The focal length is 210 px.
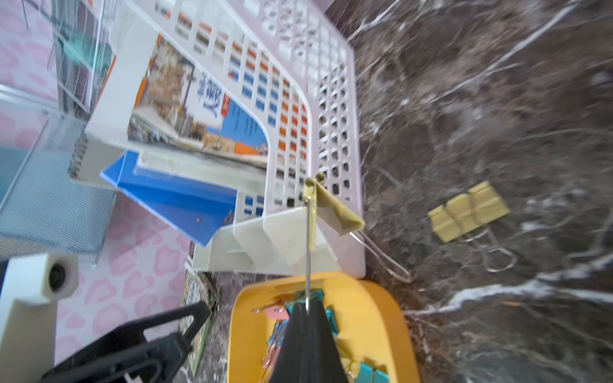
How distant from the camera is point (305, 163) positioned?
333 mm

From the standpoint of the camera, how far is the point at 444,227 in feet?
0.600

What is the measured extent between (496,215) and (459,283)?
0.060m

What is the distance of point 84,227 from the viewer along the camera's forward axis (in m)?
0.520

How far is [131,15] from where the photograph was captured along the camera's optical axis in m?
0.264

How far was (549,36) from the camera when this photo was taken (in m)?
0.174

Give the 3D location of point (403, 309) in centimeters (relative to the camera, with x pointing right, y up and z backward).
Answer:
(9.7, -10.6, -20.9)

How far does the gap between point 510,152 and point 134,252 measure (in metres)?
0.882

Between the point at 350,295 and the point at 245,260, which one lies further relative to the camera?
the point at 245,260

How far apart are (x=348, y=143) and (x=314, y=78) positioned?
0.084m

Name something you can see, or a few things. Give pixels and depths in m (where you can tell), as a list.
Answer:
- yellow clip [331, 206]
- magazine [206, 109]: 0.277 m

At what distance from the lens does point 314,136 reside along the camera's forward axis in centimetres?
23.2

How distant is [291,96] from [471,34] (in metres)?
0.225

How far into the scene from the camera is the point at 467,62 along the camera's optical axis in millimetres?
215

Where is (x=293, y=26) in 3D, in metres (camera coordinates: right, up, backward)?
(-0.012, 0.178, -0.246)

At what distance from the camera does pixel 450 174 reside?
0.673ft

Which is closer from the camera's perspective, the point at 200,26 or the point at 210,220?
the point at 200,26

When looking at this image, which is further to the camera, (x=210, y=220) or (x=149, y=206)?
(x=210, y=220)
